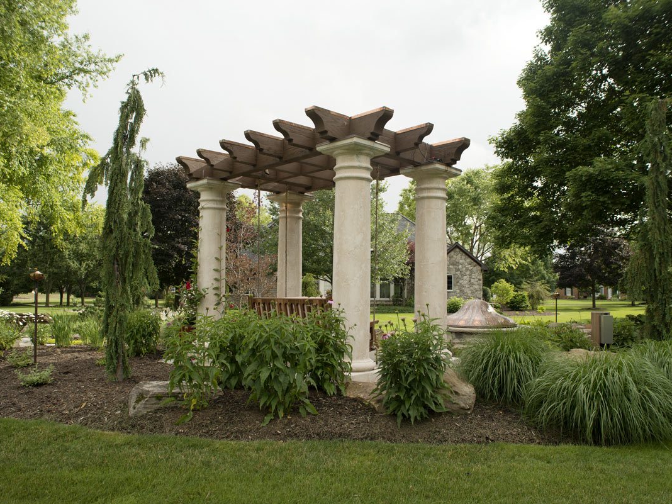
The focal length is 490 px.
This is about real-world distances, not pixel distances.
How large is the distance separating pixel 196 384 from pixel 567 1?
46.8 ft

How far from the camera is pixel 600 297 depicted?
5320 centimetres

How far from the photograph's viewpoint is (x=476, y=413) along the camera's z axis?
185 inches

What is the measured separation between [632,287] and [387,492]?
5279 millimetres

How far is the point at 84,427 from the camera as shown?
14.6 feet

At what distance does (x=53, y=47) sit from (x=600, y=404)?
1814cm

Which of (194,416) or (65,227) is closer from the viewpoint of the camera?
(194,416)

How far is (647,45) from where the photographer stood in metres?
11.9

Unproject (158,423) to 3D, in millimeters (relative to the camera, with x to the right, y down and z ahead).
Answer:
(-1601, 1543, 4437)

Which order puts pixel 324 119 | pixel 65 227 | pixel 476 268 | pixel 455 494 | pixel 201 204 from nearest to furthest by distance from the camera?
1. pixel 455 494
2. pixel 324 119
3. pixel 201 204
4. pixel 65 227
5. pixel 476 268

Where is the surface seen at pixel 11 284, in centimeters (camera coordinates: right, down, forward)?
(-2108, 208, 3211)

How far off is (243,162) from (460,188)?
3060cm

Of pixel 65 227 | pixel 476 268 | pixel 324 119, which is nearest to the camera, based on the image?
pixel 324 119

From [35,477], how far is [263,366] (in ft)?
5.80

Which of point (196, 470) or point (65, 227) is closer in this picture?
point (196, 470)

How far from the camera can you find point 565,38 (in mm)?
13540

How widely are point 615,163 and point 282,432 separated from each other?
10282 mm

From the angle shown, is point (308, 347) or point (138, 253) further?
point (138, 253)

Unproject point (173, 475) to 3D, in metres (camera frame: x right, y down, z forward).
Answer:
(-1.12, 1.54, 3.40)

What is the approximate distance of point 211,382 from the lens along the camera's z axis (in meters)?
4.48

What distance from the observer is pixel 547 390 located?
4.47 metres

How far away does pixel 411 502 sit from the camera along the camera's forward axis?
3.07 meters

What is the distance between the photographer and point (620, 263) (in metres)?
26.3
